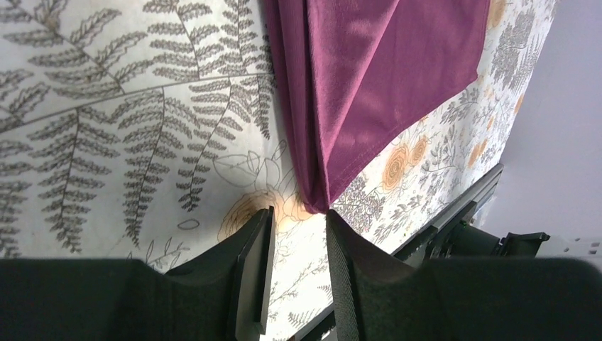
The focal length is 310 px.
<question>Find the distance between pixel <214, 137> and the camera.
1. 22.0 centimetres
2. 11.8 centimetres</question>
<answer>2. 11.8 centimetres</answer>
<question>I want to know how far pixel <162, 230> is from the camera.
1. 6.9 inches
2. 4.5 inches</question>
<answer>2. 4.5 inches</answer>
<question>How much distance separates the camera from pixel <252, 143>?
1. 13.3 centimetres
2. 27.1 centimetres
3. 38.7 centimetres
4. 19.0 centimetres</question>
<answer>1. 13.3 centimetres</answer>
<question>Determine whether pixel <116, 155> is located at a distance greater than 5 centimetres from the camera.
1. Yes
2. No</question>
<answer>1. Yes</answer>
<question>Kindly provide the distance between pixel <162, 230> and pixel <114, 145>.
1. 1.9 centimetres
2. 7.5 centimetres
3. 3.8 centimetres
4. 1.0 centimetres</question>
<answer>3. 3.8 centimetres</answer>
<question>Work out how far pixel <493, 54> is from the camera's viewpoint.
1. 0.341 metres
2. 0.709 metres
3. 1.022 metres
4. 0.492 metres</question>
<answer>1. 0.341 metres</answer>
